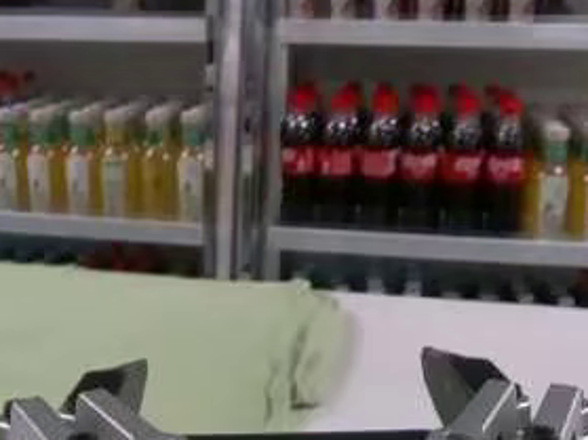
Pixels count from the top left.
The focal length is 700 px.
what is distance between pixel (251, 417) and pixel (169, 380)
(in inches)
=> 2.5
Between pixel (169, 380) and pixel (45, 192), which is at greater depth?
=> pixel (45, 192)
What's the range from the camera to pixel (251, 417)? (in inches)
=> 15.6
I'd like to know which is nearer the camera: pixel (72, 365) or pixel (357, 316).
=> pixel (72, 365)
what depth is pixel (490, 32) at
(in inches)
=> 29.8
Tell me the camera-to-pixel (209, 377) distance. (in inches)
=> 17.1
